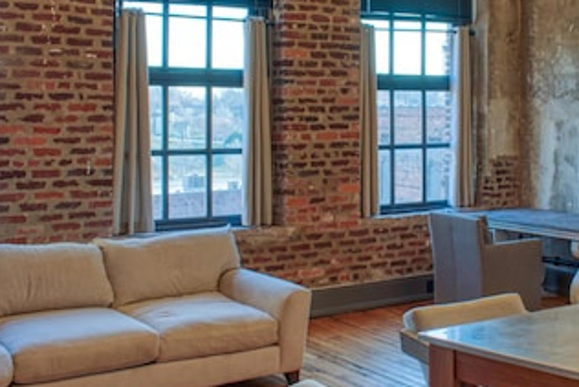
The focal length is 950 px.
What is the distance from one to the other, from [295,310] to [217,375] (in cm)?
56

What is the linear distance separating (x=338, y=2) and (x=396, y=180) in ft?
5.38

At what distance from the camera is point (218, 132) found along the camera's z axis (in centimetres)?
721

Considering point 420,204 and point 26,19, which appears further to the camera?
point 420,204

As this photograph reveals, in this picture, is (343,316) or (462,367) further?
(343,316)

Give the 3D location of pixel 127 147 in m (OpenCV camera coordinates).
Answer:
(-1.09, -0.32, 6.63)

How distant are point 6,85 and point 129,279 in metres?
1.50

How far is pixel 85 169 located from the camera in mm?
6454

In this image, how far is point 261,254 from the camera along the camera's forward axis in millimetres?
7135

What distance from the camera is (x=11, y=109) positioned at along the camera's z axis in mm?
6207

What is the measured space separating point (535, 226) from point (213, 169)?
8.13 feet

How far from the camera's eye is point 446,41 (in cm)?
826

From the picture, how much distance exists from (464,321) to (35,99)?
3.75 metres

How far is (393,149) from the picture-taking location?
805cm

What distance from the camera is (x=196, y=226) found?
23.4ft

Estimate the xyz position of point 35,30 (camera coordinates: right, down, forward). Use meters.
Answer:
(-1.60, -1.04, 6.24)

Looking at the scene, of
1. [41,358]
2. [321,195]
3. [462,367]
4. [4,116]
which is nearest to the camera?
[462,367]

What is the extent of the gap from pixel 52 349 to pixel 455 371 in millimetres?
2563

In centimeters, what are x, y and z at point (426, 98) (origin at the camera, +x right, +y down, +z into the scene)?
(119, -83, 820)

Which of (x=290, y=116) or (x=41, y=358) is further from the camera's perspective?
(x=290, y=116)

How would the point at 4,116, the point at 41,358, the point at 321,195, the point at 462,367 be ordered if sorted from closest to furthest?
the point at 462,367 < the point at 41,358 < the point at 4,116 < the point at 321,195

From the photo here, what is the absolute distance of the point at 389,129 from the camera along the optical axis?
26.4 feet

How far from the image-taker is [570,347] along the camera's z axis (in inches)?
110
